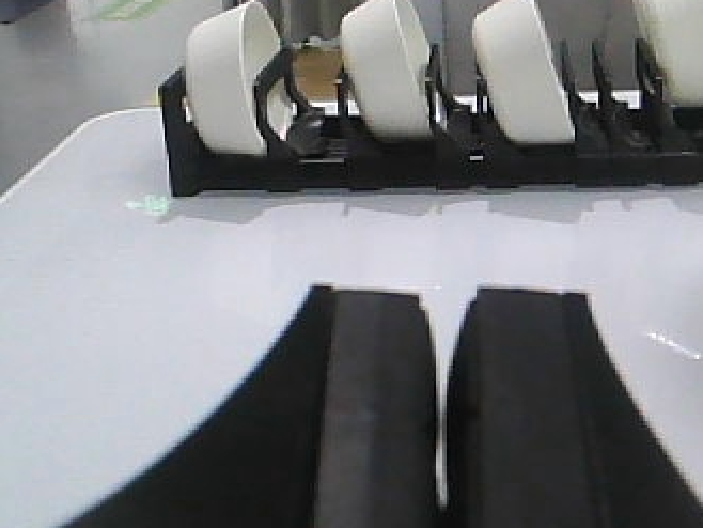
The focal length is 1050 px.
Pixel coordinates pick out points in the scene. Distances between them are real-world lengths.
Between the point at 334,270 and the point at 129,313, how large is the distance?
0.115 metres

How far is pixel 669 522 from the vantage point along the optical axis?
0.082 m

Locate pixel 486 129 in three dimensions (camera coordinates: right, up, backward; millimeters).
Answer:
(93, 93, -720)

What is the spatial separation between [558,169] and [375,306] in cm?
60.4

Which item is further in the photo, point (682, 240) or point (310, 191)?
point (310, 191)

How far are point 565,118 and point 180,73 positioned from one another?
0.269 meters

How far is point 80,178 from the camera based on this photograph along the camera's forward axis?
0.788m

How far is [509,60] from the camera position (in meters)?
0.676

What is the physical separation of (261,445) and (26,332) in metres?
0.521

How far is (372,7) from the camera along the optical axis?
72.4cm

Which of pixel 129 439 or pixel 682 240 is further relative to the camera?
pixel 682 240

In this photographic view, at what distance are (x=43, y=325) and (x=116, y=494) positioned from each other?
52.6cm

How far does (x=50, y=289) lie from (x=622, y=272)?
32.6 centimetres

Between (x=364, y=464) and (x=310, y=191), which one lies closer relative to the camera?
(x=364, y=464)

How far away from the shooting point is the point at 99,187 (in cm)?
76.8

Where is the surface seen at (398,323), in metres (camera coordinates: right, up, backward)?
(0.005, -0.006, -0.108)

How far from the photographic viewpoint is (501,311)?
0.110m

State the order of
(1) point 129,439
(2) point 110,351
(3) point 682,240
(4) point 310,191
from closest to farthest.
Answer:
(1) point 129,439 → (2) point 110,351 → (3) point 682,240 → (4) point 310,191

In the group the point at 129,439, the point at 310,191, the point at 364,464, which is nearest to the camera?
the point at 364,464

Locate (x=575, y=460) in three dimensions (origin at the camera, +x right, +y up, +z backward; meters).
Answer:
(0.019, -0.016, -0.088)

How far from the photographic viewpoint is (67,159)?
82.9 centimetres

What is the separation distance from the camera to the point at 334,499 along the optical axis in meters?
0.085

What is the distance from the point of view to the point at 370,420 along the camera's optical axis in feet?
0.308
